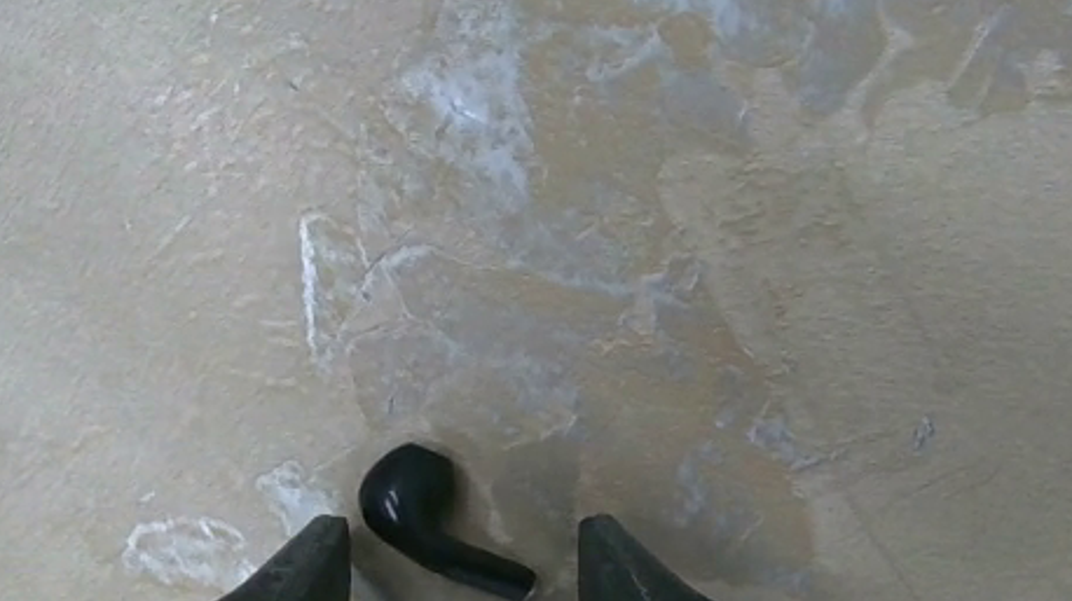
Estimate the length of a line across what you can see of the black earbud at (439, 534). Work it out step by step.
True size ~ 2.8 cm
Edge pixels: (382, 457), (482, 592)
Size in the image = sqrt((482 - 382)**2 + (592 - 457)**2) = 168 px
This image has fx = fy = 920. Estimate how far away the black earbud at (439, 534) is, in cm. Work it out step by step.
Distance = focal length * true size / size in the image = 920 * 2.8 / 168 = 15.3 cm
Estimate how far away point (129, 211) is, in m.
0.148
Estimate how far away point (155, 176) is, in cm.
14.7
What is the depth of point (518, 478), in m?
0.152
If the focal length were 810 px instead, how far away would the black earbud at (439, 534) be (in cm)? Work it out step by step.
Distance = focal length * true size / size in the image = 810 * 2.8 / 168 = 13.5 cm
